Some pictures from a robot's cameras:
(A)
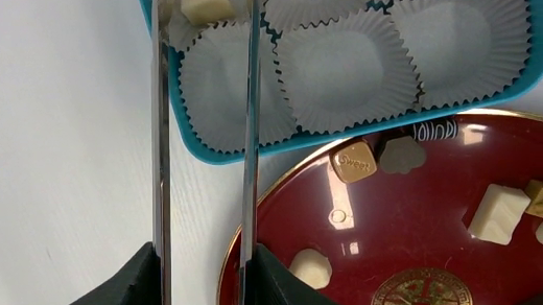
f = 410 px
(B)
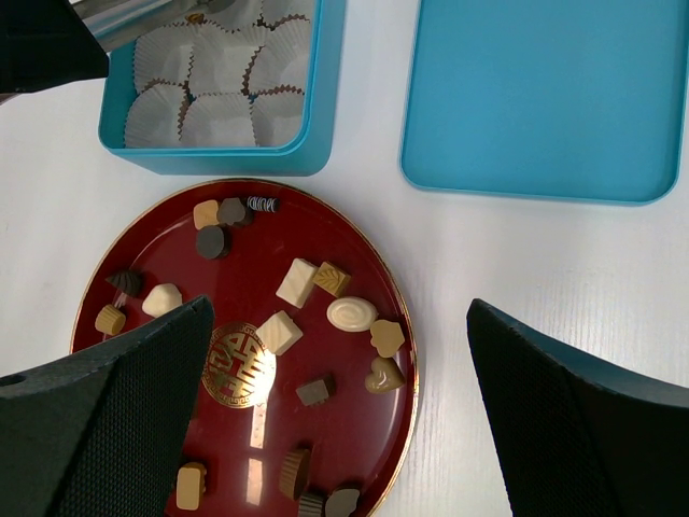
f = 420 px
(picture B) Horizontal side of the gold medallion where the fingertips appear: right
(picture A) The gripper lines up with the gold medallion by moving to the right.
